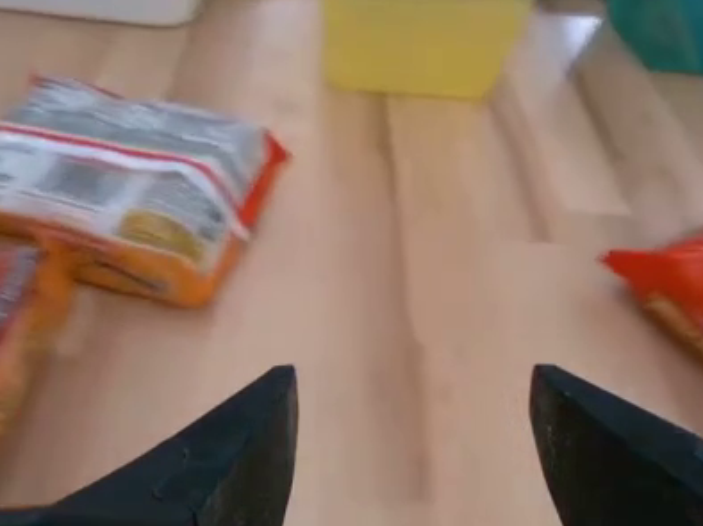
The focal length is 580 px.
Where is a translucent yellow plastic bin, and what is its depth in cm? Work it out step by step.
Position in the image: (420, 41)
Opposite edges: (325, 30), (523, 30)
Size in pixels = 523 − 325 = 198 px
True size ≈ 12.0 cm
Depth = focal length × true size ÷ size in pixels = 580 × 12.0 ÷ 198 = 35.2 cm
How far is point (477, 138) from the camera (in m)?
0.359
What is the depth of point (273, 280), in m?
0.266
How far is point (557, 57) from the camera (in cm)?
44.1
